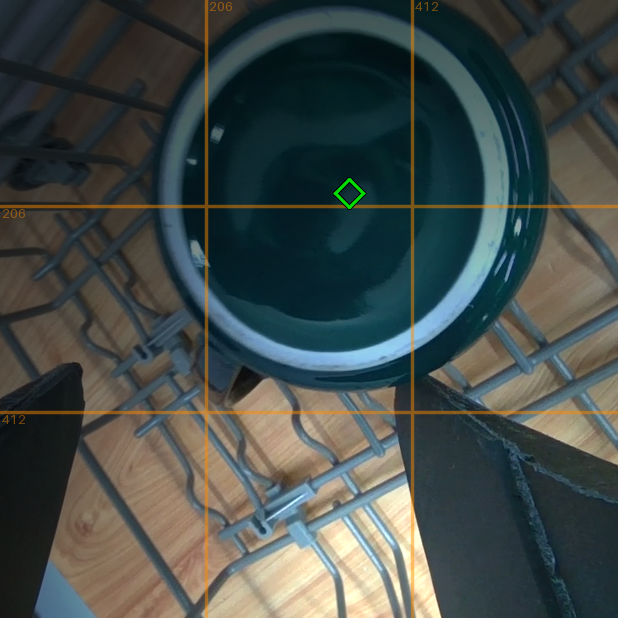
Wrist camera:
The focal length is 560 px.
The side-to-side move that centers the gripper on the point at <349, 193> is 22 mm to the right.
